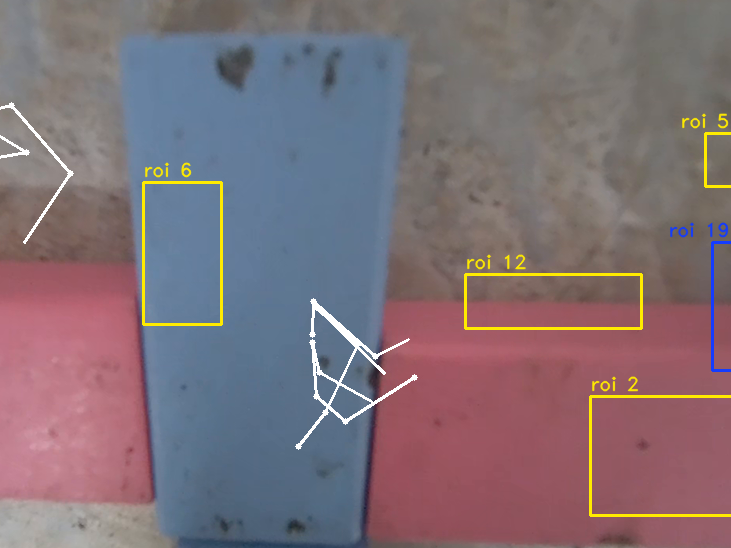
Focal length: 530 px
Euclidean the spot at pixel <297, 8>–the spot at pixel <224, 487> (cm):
5.7
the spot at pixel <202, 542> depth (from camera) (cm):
7.0
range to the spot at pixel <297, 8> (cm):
6.4
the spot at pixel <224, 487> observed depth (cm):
6.6
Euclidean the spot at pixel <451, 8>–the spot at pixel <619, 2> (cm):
1.9
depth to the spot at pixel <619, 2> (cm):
7.0
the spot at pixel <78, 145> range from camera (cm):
6.5
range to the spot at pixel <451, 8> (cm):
6.7
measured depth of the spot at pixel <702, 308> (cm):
8.1
